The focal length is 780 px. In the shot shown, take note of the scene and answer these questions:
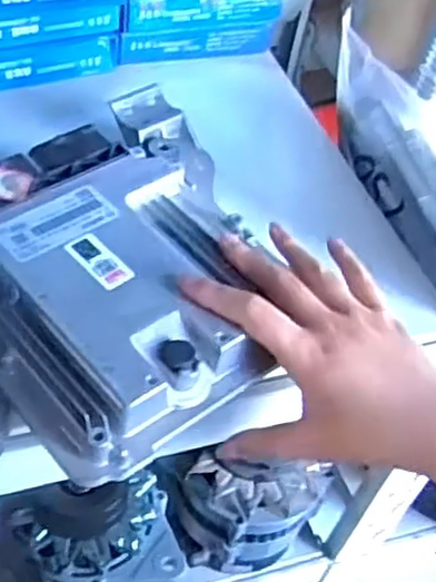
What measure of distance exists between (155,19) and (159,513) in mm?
403

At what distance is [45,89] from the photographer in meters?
0.634

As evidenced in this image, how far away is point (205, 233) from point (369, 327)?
0.115 meters

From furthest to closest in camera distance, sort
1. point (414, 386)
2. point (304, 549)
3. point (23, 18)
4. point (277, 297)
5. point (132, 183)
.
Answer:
point (304, 549)
point (23, 18)
point (132, 183)
point (277, 297)
point (414, 386)

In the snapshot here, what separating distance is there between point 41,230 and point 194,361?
12.1 cm

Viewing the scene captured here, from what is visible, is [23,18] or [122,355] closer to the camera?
[122,355]

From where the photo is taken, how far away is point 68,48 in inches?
24.78

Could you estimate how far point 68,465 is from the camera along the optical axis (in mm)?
377

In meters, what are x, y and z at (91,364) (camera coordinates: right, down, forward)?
(-0.064, 0.037, 0.390)

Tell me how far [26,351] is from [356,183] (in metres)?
0.444

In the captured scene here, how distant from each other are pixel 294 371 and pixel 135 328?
0.085m

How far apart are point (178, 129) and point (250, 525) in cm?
33.8

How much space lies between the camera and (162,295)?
41.5 centimetres

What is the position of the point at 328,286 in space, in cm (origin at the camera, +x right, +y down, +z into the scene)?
(6.0, -0.2, 43.4)

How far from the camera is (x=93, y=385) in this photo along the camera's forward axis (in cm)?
38.3

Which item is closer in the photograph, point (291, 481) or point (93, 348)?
point (93, 348)

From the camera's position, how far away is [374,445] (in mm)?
372

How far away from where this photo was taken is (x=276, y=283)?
426 mm

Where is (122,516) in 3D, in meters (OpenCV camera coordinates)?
(-0.079, 0.188, 0.632)

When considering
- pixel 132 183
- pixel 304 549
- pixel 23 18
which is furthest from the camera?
pixel 304 549

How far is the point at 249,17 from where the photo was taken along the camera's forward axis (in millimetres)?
660

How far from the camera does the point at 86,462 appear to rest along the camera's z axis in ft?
1.237

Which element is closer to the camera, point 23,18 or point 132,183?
point 132,183
